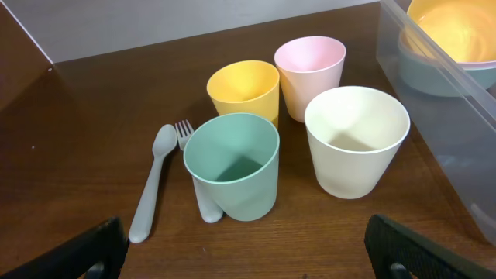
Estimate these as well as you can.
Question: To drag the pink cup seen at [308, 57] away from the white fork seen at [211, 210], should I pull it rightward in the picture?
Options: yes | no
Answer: yes

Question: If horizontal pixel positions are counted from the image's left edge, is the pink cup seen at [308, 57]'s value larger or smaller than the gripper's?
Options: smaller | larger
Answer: larger

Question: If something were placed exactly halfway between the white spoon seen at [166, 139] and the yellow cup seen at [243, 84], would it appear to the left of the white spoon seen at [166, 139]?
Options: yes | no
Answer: no

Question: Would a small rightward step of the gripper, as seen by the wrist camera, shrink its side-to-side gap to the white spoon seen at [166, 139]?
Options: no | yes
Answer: no

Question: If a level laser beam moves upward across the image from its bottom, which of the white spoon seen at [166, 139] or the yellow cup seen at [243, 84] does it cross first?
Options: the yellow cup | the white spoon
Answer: the white spoon

